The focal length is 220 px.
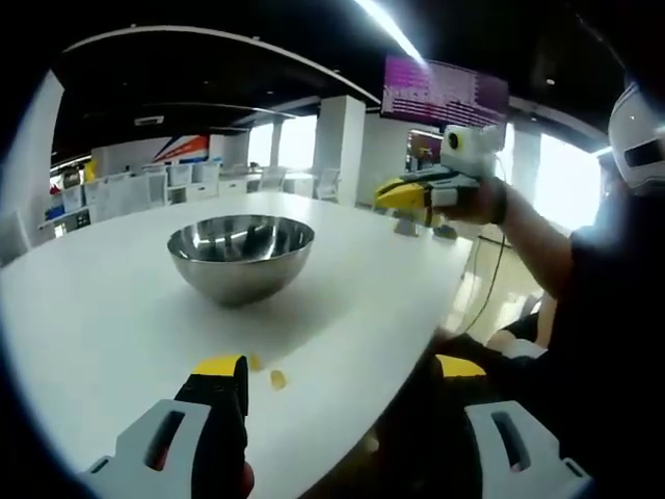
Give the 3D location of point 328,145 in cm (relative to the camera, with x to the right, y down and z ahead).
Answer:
(-21.4, -225.9, 419.3)

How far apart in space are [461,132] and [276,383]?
34.3cm

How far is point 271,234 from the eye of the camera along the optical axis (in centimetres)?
33.5

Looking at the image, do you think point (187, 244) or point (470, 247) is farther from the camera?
point (470, 247)

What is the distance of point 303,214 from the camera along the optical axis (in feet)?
2.562

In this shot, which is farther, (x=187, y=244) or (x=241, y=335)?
(x=187, y=244)

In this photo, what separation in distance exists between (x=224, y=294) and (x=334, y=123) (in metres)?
4.645

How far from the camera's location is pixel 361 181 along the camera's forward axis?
16.120 ft

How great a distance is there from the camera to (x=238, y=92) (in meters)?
3.324

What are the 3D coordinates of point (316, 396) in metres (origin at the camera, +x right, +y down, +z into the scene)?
(-0.019, 0.121, 0.158)

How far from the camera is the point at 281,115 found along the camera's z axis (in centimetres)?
493.5

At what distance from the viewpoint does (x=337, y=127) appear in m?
3.955

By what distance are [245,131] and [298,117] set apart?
5.985 ft

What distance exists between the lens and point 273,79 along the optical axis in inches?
117.80

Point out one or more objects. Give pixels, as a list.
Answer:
- broad white worktop (94, 322)

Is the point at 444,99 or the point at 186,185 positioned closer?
the point at 444,99

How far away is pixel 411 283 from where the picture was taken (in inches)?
14.66

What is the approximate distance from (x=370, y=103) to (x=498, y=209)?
5.053m
